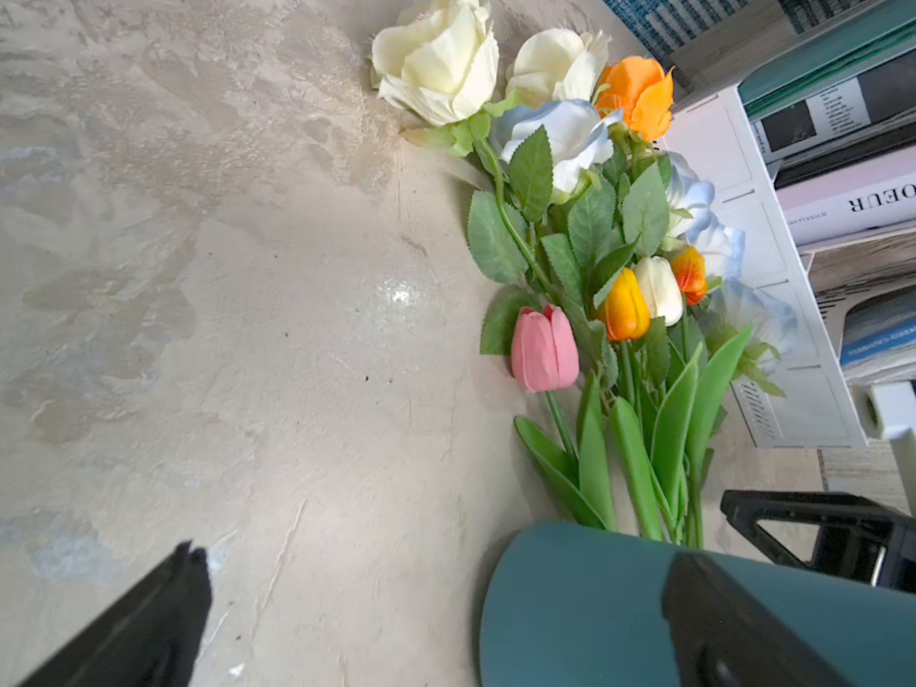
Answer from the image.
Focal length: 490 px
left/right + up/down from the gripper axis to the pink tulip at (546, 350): right: 5.5 cm and down: 5.3 cm
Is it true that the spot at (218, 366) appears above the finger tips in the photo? yes
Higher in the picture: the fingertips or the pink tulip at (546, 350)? the pink tulip at (546, 350)
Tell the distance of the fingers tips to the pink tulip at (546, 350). 17.7 cm
